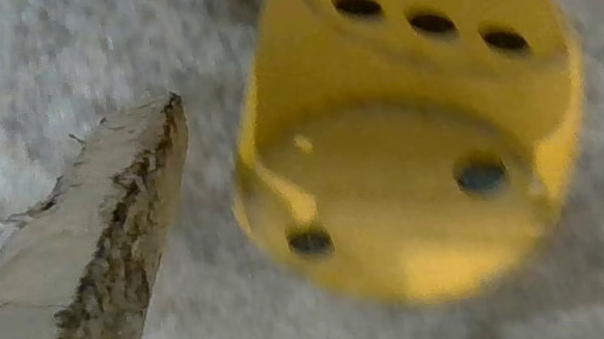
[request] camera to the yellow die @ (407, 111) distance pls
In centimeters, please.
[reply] 9.5 centimeters from the camera.
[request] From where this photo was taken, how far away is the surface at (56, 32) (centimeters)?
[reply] It's about 15.6 centimeters away.
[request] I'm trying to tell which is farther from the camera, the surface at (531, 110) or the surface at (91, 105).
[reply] The surface at (91, 105) is further.
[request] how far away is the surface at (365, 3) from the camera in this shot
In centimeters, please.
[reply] That's 10.2 centimeters.
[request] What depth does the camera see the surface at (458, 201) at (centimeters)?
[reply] I'd say 9.9 centimeters.
